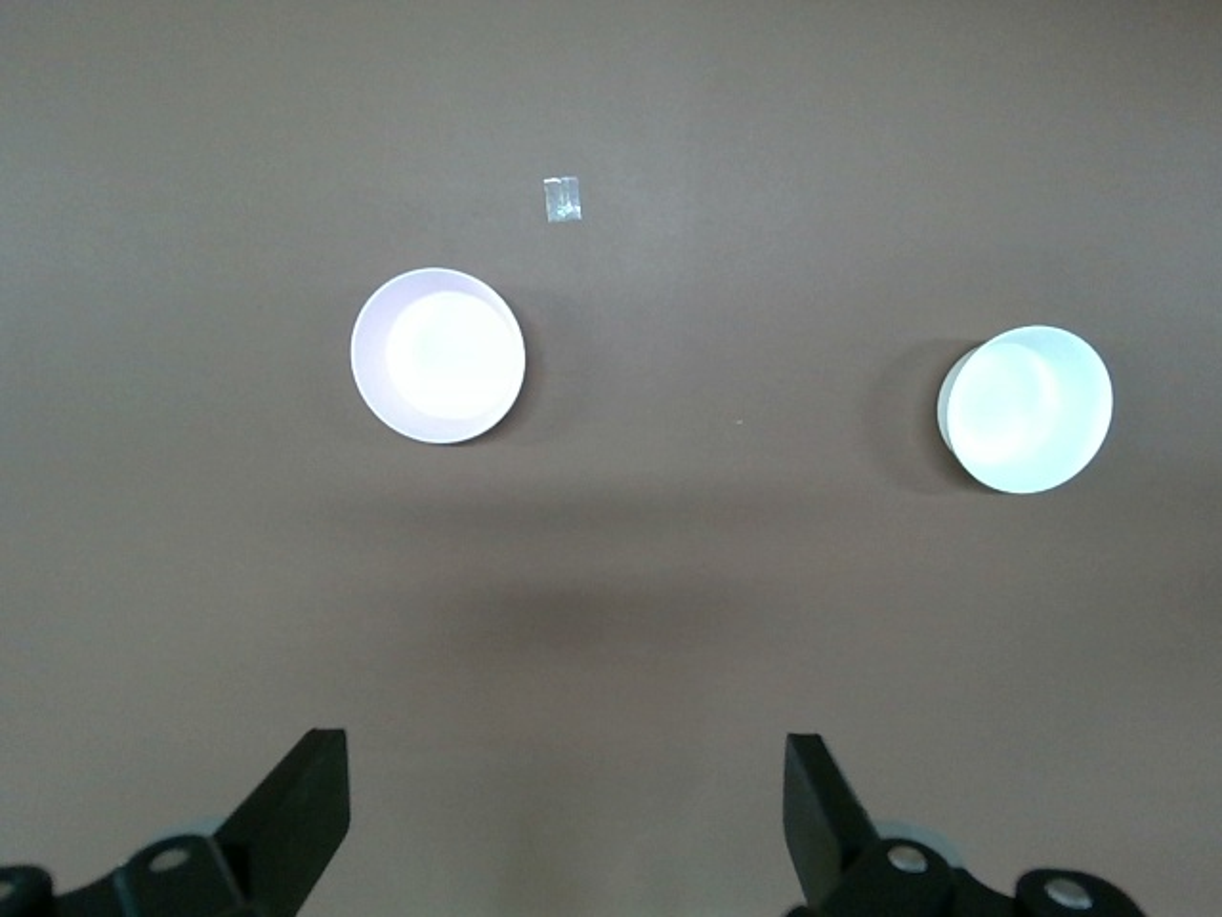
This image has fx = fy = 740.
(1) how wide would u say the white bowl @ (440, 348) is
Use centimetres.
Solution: To fit around the white bowl @ (440, 348), the fingers should spread 12.1 centimeters.
